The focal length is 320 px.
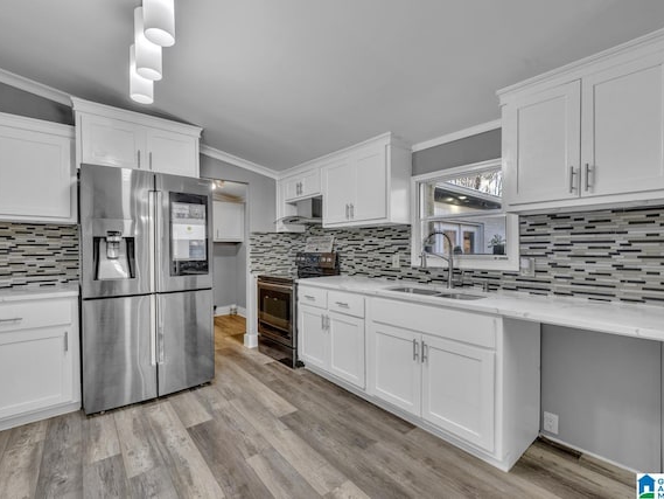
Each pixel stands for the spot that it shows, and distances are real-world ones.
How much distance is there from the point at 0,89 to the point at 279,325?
123 inches

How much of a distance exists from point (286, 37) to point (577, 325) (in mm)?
2116

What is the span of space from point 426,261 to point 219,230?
3.62m

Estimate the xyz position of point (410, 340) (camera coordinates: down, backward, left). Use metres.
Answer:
(0.63, -2.23, -0.54)

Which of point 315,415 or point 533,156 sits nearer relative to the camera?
point 533,156

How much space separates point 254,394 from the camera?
8.91 feet

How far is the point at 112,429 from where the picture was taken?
2.22m

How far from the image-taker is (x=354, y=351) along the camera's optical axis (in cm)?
267

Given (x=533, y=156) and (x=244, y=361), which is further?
(x=244, y=361)

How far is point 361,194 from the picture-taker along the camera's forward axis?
3.03m

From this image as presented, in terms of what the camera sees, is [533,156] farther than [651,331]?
Yes

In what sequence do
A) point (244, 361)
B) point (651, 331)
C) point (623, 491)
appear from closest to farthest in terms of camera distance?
point (651, 331)
point (623, 491)
point (244, 361)

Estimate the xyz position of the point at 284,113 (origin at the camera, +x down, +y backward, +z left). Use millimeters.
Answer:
(-1149, -2732, 407)

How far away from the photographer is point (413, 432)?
2.17 meters

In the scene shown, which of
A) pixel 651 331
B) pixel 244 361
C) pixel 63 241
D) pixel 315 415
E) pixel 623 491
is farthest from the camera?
pixel 244 361

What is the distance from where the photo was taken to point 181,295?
108 inches

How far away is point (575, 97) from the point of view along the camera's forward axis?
169 cm

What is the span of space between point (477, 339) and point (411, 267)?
3.88 ft

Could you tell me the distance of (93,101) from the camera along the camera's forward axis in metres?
2.87

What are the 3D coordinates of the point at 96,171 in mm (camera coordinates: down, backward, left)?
(-585, -2395, 1764)

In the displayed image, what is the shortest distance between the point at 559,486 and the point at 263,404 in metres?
1.92

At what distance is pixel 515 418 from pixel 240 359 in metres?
2.66

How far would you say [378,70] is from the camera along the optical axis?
2005 millimetres
